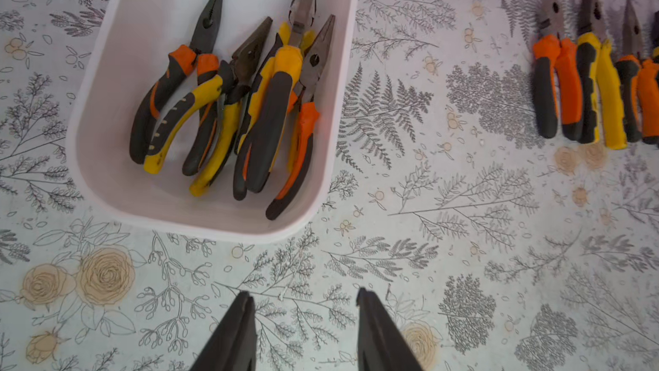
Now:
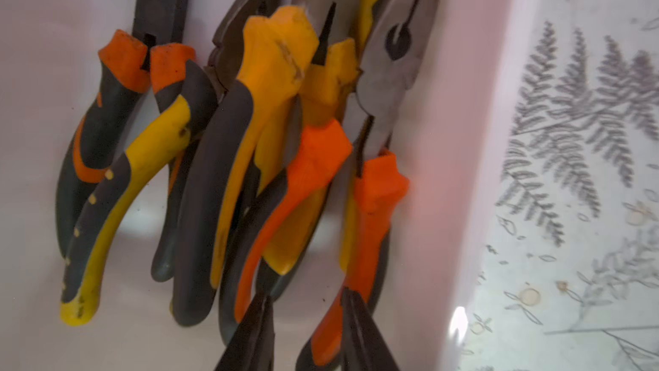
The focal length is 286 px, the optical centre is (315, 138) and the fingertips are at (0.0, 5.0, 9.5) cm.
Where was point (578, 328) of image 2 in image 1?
[402, 212]
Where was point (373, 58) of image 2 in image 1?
[306, 65]
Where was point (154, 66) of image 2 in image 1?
[199, 62]
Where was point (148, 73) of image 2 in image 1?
[194, 66]
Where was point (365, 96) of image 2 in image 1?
[302, 79]
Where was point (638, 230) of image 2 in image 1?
[420, 162]
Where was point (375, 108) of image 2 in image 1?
[306, 83]
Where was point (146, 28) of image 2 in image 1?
[196, 46]
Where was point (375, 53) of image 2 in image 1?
[306, 63]
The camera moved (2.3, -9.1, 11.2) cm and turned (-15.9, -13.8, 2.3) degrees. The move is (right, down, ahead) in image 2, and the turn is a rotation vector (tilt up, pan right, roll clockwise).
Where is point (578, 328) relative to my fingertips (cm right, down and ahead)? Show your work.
In image 1: (402, 212)
Lens distortion: small
Without the rotation = (402, 212) rotated by (15.9, 13.8, -2.3) degrees = (482, 129)
Shift in y = 129 − 328 = -199 px
Pixels from centre = 129 − 138 = -9 px
Depth = (focal length × move down − pixels from centre × move ahead) / shift = (286 × (-9.1) − (-9) × 11.2) / (-199) = (-2602.6 − (-100.8)) / (-199) = -2501.8 / (-199) = 12.6 cm
Right of the camera ≈ 11.7 cm
Down from the camera ≈ 7.8 cm
From the fingertips = (right, down, depth) − fingertips = (11.7, 7.8, 12.6) − (0.0, 5.0, 9.5) = (11.7, 2.8, 3.1) cm
Between the fingers? no
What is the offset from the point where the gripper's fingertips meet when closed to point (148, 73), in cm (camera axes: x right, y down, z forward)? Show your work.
In image 1: (194, 66)
Lens distortion: small
Without the rotation = (194, 66) rotated by (15.9, 13.8, -2.3) degrees = (256, -14)
Shift in x = 256 − 148 = 108 px
Pixels from centre = 256 − 315 = -59 px
Depth = (focal length × move right − pixels from centre × move ahead) / shift = (286 × 2.3 − (-59) × 11.2) / 108 = (657.8 − (-660.8)) / 108 = 1318.6 / 108 = 12.2 cm
Right of the camera ≈ -7.1 cm
Down from the camera ≈ -2.6 cm
From the fingertips = (right, down, depth) − fingertips = (-7.1, -2.6, 12.2) − (0.0, 5.0, 9.5) = (-7.1, -7.6, 2.7) cm
Between the fingers? no
